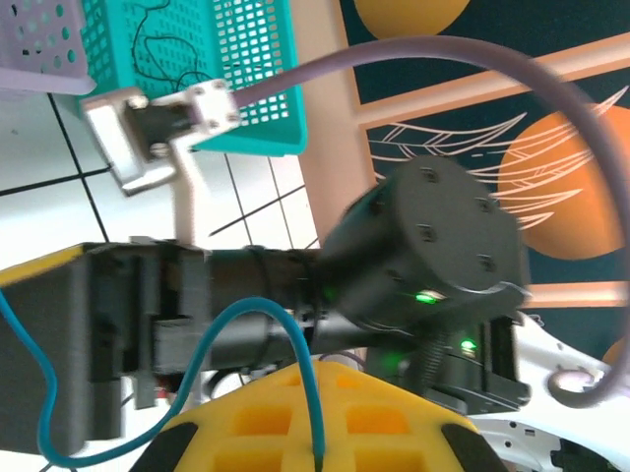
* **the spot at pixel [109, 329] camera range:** 13 centimetres
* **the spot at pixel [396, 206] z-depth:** 14 centimetres
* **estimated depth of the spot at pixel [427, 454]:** 6 centimetres
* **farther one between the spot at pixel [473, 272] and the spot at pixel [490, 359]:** the spot at pixel [490, 359]
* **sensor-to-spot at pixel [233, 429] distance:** 7 centimetres
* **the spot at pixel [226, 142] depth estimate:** 35 centimetres
